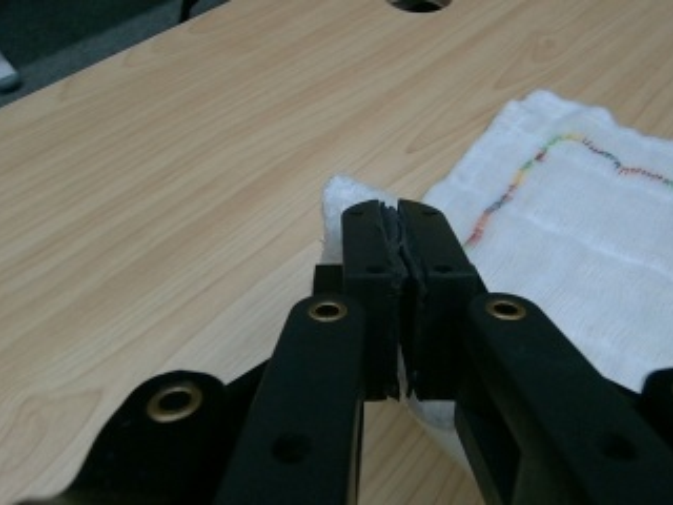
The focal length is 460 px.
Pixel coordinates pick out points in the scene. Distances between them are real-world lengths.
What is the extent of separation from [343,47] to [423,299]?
24.5 centimetres

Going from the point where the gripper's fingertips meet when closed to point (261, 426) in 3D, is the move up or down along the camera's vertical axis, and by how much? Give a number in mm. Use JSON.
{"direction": "down", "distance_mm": 19}

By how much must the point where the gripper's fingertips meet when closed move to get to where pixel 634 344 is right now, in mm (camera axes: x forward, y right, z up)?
(64, 103, -34)

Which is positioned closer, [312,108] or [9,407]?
[9,407]

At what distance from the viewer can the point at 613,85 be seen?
0.262 metres

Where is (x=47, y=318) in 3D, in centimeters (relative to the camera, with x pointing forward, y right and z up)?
(18.7, -11.5, -2.7)

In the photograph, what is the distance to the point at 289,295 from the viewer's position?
19.0cm

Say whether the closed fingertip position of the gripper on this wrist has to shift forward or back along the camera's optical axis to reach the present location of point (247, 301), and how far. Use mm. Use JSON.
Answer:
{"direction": "forward", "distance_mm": 78}

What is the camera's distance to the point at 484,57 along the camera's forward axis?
0.910 ft

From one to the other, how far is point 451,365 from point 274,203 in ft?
0.489

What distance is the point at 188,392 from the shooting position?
0.213 ft

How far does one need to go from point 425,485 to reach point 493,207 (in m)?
0.126

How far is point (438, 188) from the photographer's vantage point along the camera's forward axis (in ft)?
0.723

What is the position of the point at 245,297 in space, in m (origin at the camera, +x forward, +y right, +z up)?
(0.190, -0.037, -0.019)

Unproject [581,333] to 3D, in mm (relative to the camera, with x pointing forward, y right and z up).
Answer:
(178, 98, -32)

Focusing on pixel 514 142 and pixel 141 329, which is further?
pixel 514 142

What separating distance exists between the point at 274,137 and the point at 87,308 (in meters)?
0.119

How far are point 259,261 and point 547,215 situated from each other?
0.442 feet

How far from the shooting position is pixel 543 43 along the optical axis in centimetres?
28.5

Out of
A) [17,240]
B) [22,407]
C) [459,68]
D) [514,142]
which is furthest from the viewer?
[459,68]

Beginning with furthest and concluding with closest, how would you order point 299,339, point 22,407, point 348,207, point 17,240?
point 17,240
point 22,407
point 348,207
point 299,339

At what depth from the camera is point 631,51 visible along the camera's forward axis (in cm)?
27.9

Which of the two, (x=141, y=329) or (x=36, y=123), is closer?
(x=141, y=329)

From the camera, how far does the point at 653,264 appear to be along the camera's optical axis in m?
0.195

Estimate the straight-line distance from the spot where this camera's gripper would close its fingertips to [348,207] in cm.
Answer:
1.8

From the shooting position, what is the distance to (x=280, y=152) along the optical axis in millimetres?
236

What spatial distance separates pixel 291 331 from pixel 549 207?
183 mm
